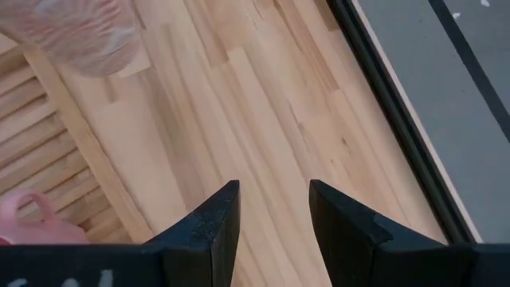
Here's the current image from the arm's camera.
Question: left/right distance from the fingertips to the handle located at <13, 199>
(A) right by 0.220 metres
(B) left by 0.220 metres
Answer: (B) left by 0.220 metres

Question: Q: lateral offset of the pink mug located at <52, 231> from the end effector's fingertips.
(A) left by 0.207 metres
(B) right by 0.207 metres
Answer: (A) left by 0.207 metres

Question: How far up or down in the gripper frame must the TCP shift to be aligned with the pink mug located at <52, 231>?
(A) down by 0.111 metres
(B) up by 0.111 metres
Answer: (A) down by 0.111 metres

